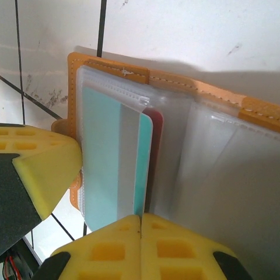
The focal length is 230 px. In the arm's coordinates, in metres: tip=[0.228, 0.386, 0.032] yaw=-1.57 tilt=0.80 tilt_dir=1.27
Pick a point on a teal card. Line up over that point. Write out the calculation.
Teal card: at (107, 158)
Going straight down, the gripper lands at: (160, 215)
Offset right in the image ~ -0.026 m
Offset up in the image ~ 0.022 m
Image right, in the arm's axes = (cos(yaw), sin(yaw)) = (cos(-1.57), sin(-1.57)) = (0.001, -1.000)
Image up, in the arm's axes = (-sin(yaw), cos(yaw)) = (1.000, 0.001)
Move = offset right * image right + offset up * image up = -0.026 * (0.001, -1.000) + 0.022 * (1.000, 0.001) = (0.022, 0.026) m
New position = tip + move = (0.228, 0.386) + (0.022, 0.026) = (0.250, 0.412) m
Length of the move = sqrt(0.022**2 + 0.026**2) = 0.034 m
Lined up already (within 0.02 m)? 0.034 >= 0.02, so no
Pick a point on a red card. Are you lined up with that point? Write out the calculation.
Red card: at (154, 119)
Going straight down, the gripper lands at: (160, 215)
Offset right in the image ~ 0.005 m (measured parallel to the ground, though from here the point appears left of the landing spot)
Offset up in the image ~ 0.044 m
Image right, in the arm's axes = (cos(yaw), sin(yaw)) = (cos(-1.57), sin(-1.57)) = (0.001, -1.000)
Image up, in the arm's axes = (-sin(yaw), cos(yaw)) = (1.000, 0.001)
Move = offset right * image right + offset up * image up = 0.005 * (0.001, -1.000) + 0.044 * (1.000, 0.001) = (0.044, -0.005) m
New position = tip + move = (0.228, 0.386) + (0.044, -0.005) = (0.272, 0.381) m
Length of the move = sqrt(0.044**2 + (-0.005)**2) = 0.044 m
Lined up (within 0.02 m)? 0.044 >= 0.02, so no
